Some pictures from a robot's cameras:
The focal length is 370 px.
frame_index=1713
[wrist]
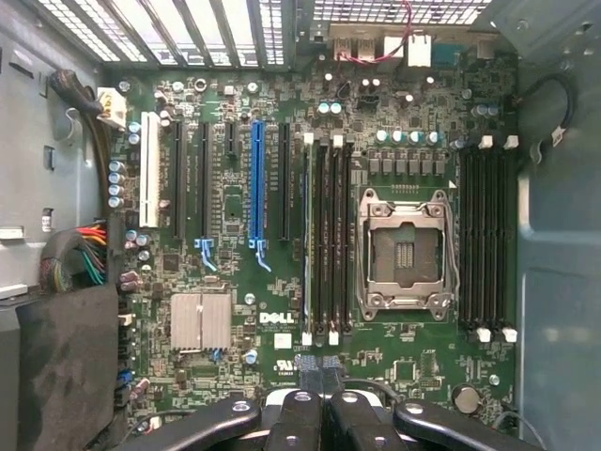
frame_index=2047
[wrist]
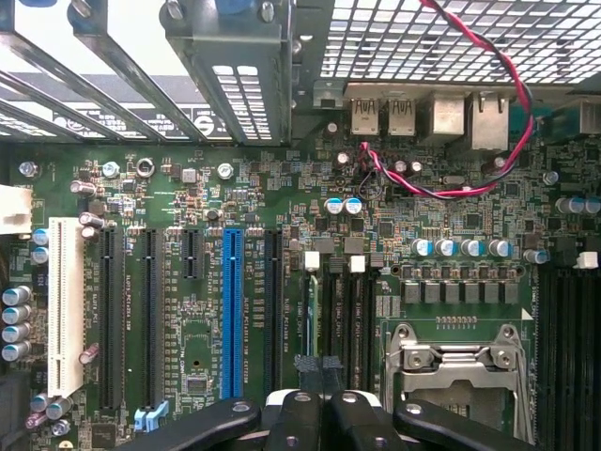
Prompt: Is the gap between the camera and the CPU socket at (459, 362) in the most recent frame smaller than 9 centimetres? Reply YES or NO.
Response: NO

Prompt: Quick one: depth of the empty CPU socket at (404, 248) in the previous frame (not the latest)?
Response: I'd say 29.4 centimetres.

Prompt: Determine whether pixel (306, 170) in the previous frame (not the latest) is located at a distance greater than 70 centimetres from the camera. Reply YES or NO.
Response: NO

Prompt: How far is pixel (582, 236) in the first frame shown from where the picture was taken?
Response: That's 23.5 centimetres.

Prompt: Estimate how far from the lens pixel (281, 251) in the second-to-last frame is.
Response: Looks like 29.4 centimetres.

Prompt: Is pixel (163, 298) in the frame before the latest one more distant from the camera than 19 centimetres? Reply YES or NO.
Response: YES

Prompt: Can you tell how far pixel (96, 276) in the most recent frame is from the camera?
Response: It's roughly 19.1 centimetres from the lens.

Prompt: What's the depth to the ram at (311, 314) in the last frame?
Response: Roughly 18.8 centimetres.

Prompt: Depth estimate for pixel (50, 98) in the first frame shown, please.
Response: Pixel (50, 98) in the first frame shown sits about 23.1 centimetres away.

